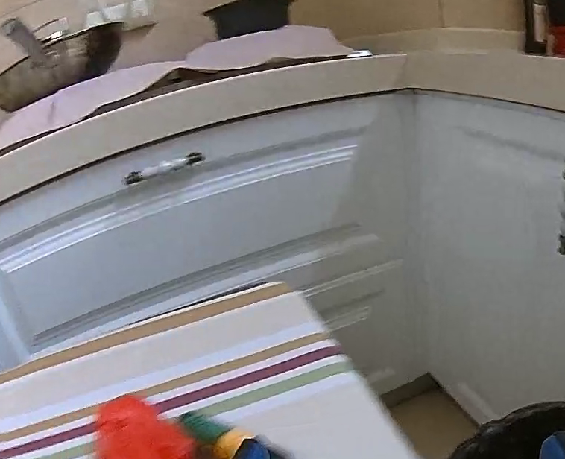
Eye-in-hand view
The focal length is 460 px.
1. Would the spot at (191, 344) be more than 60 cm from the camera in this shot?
no
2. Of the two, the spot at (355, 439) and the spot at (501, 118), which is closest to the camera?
The spot at (355, 439) is closest.
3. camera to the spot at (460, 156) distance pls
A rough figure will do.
Around 66 cm.
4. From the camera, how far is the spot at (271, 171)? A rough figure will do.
72 cm, roughly.
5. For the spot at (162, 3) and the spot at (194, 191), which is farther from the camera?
the spot at (162, 3)
